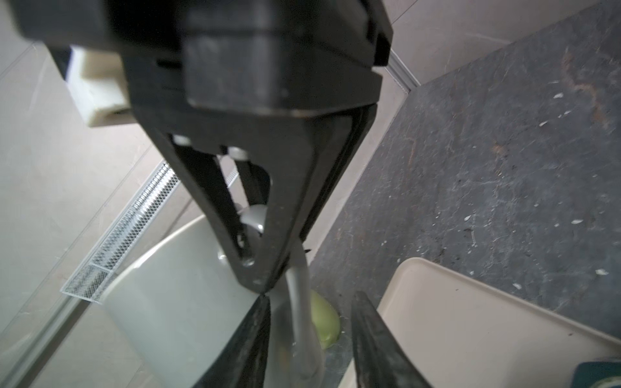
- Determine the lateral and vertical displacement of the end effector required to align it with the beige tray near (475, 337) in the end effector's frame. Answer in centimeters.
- 18.1 cm right, 15.8 cm down
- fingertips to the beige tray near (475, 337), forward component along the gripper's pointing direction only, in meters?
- 0.077 m
